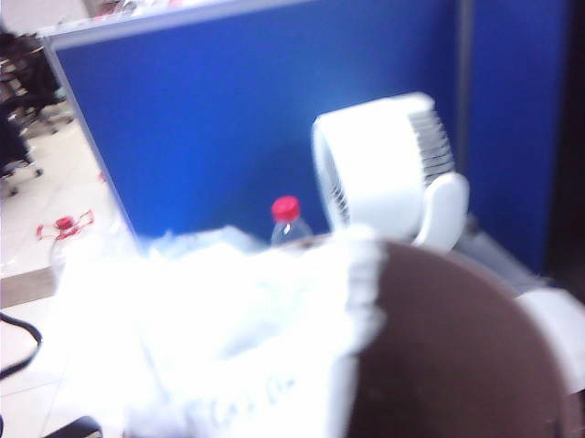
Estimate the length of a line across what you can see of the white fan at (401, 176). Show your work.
Real size ≈ 19.2 cm
Endpoints: (322, 194), (453, 166)
Apparent size = √((453 − 322)² + (194 − 166)²) = 134 px
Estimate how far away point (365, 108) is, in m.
0.567
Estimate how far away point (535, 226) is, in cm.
59.3
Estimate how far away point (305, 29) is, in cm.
60.7
